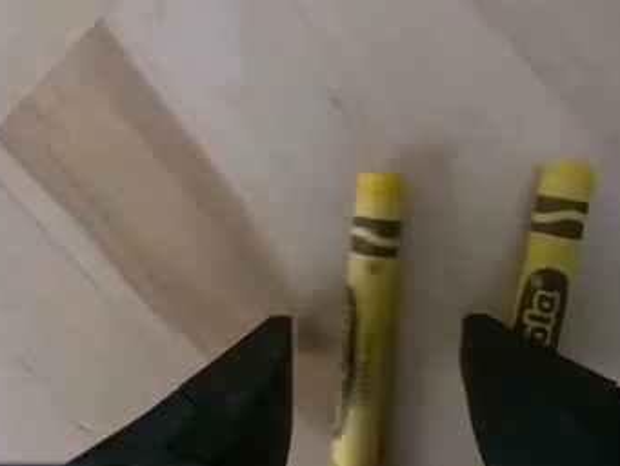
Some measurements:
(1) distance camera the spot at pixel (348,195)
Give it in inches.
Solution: 4.2 in
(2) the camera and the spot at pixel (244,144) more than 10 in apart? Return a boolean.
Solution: False
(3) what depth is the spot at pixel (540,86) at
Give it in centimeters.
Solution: 10.1 cm
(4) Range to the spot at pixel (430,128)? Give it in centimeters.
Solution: 10.4 cm
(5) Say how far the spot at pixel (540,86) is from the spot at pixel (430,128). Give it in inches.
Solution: 0.8 in
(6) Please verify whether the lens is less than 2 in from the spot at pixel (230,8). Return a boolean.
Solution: False
